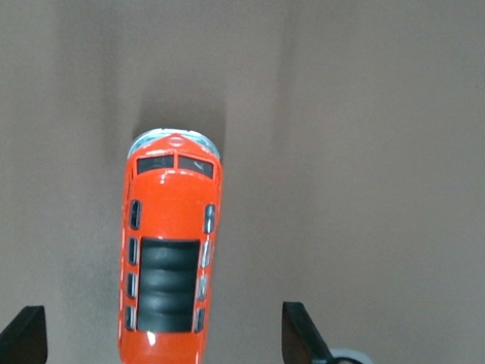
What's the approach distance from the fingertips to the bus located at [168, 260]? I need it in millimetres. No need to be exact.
22 mm
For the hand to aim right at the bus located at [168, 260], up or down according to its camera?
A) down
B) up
B
